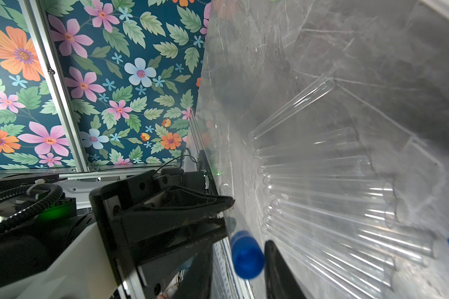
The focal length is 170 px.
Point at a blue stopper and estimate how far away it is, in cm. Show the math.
Position in the image: (248, 257)
Edges: (232, 258), (261, 250)
Apparent span = √((261 - 232)² + (258 - 250)²) = 30 px
Real span ≈ 1.5 cm
Distance = focal length × real span / apparent span = 170 × 1.5 / 30 = 8.5 cm
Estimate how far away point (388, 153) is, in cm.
12.6
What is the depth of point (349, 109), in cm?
15.0
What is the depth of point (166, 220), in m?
0.15
